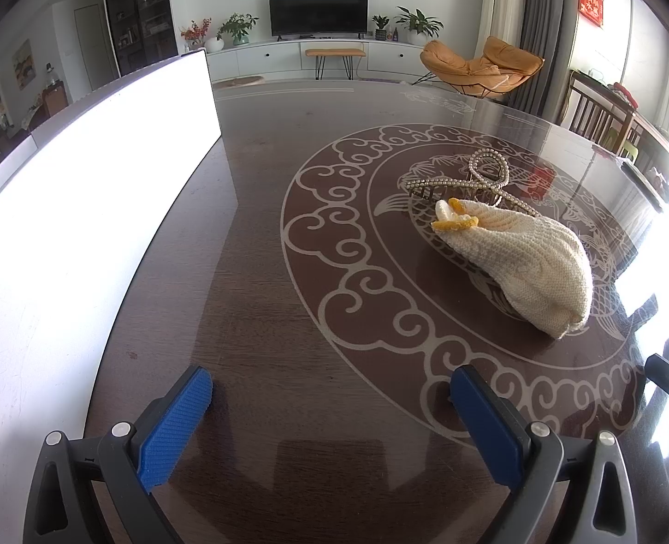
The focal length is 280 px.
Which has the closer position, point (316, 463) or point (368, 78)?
point (316, 463)

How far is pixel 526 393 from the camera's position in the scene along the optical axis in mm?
109

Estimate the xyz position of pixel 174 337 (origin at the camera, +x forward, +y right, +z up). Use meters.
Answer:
(0.129, -0.083, -0.033)

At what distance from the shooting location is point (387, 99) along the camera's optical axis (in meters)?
0.338

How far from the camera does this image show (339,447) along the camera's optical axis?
100mm

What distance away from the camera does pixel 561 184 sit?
23.4 cm

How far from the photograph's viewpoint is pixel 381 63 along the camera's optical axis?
2222 mm

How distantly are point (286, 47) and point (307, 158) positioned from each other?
282.4 centimetres

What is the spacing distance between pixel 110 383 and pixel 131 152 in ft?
0.451

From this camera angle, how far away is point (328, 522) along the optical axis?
7.9 cm

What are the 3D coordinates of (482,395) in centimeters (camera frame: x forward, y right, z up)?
(8.4, 5.2, -4.3)

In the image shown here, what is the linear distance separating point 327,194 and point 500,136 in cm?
26.2

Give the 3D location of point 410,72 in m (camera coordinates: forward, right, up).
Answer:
(2.263, 0.761, 2.000)

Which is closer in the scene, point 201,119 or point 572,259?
point 572,259

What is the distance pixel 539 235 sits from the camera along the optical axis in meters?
0.120

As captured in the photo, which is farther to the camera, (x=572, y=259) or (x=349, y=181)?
(x=349, y=181)

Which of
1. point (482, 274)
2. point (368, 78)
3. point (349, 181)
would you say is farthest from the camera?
point (368, 78)

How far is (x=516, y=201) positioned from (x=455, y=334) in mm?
105

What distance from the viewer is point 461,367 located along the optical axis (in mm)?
104

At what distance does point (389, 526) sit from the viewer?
7.7 cm

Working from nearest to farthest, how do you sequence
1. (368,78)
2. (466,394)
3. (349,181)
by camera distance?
(466,394), (349,181), (368,78)

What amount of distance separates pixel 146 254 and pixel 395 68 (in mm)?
2983

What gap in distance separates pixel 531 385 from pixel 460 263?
82 millimetres
